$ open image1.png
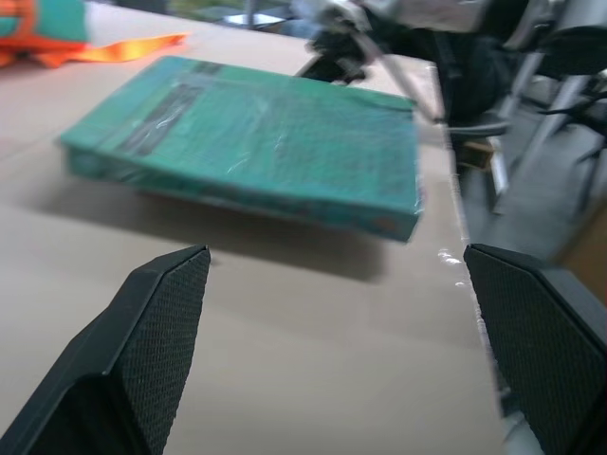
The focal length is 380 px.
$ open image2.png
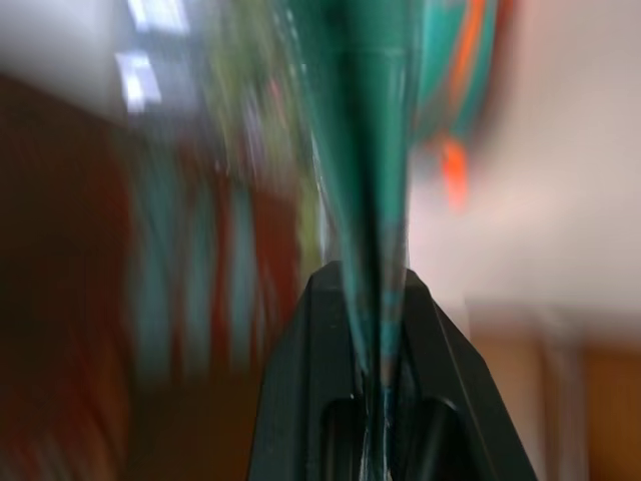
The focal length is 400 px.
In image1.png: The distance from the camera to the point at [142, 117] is 266mm.
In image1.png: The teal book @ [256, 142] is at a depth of 258mm.
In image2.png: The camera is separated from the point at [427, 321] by 68mm.
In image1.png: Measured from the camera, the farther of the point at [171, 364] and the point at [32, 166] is the point at [32, 166].
